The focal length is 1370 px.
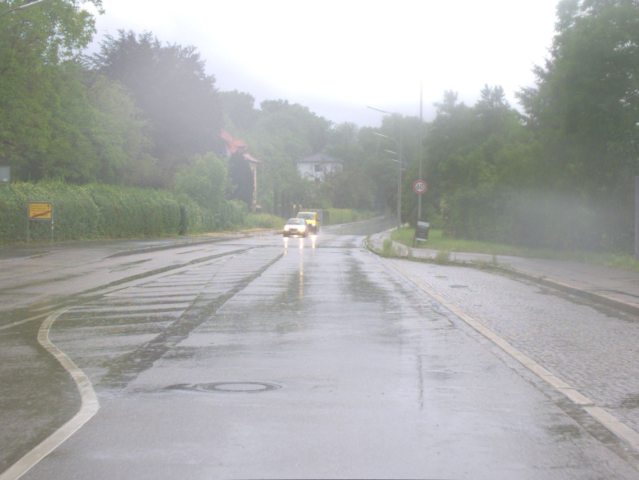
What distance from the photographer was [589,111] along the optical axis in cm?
4811

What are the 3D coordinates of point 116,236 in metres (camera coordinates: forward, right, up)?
(64.47, -9.56, 0.15)

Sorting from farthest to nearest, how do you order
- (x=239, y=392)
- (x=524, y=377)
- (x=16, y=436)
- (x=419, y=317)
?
(x=419, y=317)
(x=524, y=377)
(x=239, y=392)
(x=16, y=436)

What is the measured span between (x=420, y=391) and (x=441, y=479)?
5468 centimetres

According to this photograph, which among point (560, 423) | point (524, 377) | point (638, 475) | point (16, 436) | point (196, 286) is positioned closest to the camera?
point (638, 475)

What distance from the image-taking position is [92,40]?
6607 centimetres

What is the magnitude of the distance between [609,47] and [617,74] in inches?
65.7

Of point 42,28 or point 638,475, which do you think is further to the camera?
point 42,28

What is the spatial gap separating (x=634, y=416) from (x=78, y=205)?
44365 mm

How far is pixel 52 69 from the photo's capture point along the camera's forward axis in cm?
6384

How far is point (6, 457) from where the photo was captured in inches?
339

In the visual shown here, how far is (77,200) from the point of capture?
53530 millimetres

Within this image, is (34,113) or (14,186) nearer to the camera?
(14,186)

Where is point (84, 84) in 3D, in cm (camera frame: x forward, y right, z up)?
(7542, -1292, 851)

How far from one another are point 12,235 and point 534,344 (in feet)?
121

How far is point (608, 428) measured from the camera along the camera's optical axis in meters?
10.2

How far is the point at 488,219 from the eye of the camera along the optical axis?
2646 inches

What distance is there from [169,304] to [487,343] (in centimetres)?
760

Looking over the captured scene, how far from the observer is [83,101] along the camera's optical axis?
69324 millimetres

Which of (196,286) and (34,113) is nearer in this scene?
(196,286)

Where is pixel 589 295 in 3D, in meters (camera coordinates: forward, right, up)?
(28.42, 5.62, -1.14)

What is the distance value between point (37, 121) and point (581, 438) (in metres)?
57.3

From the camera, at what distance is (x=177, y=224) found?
250 feet
